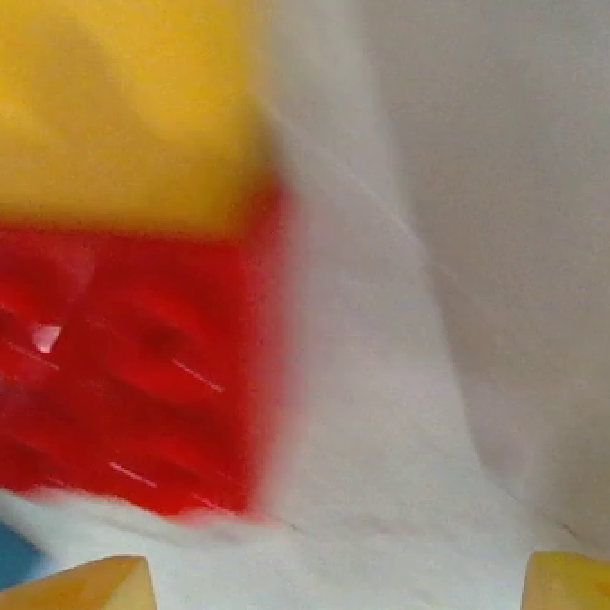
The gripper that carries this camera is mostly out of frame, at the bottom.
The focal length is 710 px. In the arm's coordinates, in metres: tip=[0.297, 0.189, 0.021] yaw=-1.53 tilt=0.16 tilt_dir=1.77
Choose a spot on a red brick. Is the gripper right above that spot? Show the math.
Red brick: at (45, 349)
Spot straight below the gripper: (346, 533)
Error right in the picture ~ -0.026 m
Error up in the picture ~ 0.040 m
Picture right, in the arm's axes = (cos(yaw), sin(yaw)) = (cos(-1.53), sin(-1.53)) = (0.041, -0.999)
Picture up, in the arm's axes = (-sin(yaw), cos(yaw)) = (0.999, 0.041)
Move = error right * picture right + error up * picture up = -0.026 * (0.041, -0.999) + 0.040 * (0.999, 0.041) = (0.039, 0.028) m
Goal = tip + move = (0.297, 0.189) + (0.039, 0.028) = (0.336, 0.217) m
Distance to move = sqrt(0.039**2 + 0.028**2) = 0.048 m
Lined up (within 0.02 m)? 0.048 >= 0.02, so no
